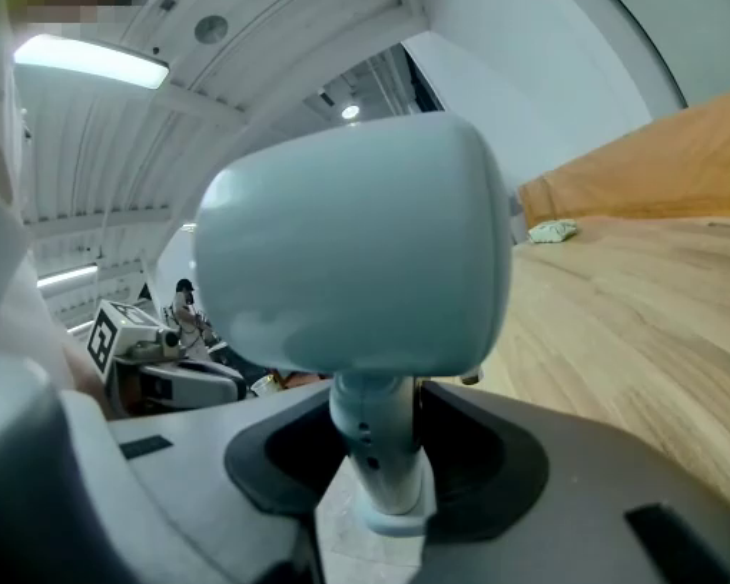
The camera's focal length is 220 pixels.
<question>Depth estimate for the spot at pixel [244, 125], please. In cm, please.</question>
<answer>172.1cm</answer>
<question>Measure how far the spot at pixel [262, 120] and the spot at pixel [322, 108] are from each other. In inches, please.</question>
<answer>155.4in</answer>
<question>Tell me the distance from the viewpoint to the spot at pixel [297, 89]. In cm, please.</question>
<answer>153.1cm</answer>
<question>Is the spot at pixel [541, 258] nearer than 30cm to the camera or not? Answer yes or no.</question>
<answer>No</answer>
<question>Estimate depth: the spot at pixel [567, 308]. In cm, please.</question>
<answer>27.4cm</answer>
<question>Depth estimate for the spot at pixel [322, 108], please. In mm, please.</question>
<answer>4402mm</answer>
